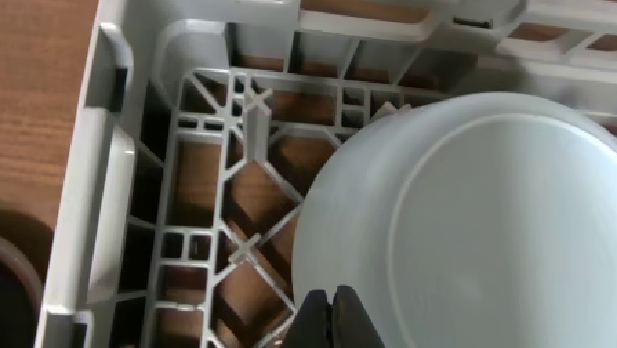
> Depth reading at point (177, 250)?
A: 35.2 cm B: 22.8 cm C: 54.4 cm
B
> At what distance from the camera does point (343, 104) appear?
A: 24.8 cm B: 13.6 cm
A
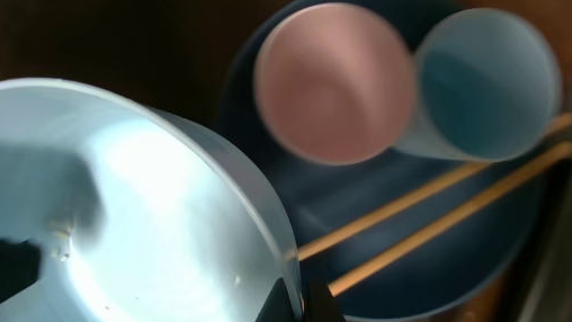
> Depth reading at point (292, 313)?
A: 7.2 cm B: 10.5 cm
A
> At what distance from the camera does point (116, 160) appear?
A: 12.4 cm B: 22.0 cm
A
